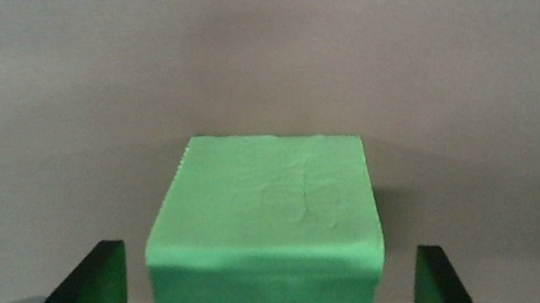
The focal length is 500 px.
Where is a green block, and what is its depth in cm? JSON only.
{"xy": [266, 249], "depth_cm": 11.7}
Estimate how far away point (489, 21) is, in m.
0.156
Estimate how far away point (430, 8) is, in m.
0.155
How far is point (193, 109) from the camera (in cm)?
17.0
